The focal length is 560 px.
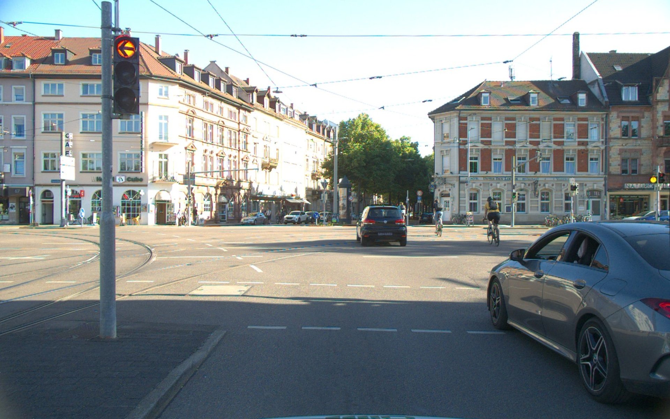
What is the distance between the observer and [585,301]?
493cm

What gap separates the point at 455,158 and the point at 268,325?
52623mm

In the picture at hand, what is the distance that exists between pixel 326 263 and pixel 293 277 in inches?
113

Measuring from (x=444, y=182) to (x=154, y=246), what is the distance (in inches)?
1677

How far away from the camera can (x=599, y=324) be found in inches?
187

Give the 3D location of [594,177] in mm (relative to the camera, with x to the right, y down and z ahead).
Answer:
(26195, -2792, 58032)

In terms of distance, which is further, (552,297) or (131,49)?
(131,49)

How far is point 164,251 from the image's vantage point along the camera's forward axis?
1803 cm

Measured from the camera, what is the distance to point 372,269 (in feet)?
44.2

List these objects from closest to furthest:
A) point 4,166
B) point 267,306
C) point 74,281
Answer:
1. point 267,306
2. point 74,281
3. point 4,166

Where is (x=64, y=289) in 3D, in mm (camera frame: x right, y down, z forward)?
(-4784, 1385, 9752)

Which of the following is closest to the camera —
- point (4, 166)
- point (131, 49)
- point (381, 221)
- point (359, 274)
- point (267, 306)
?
point (131, 49)

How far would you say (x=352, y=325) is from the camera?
23.5ft

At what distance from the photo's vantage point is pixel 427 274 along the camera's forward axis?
12499mm

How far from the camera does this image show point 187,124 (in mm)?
61086

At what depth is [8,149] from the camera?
57.0m

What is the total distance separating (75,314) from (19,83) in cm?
5883

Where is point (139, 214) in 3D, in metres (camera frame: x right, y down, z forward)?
(-21.44, 0.82, 60.08)

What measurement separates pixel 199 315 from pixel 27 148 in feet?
190

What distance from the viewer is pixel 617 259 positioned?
474cm

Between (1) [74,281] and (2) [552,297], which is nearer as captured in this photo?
(2) [552,297]

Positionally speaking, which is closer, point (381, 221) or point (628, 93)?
point (381, 221)

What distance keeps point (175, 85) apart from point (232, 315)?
55.0 m
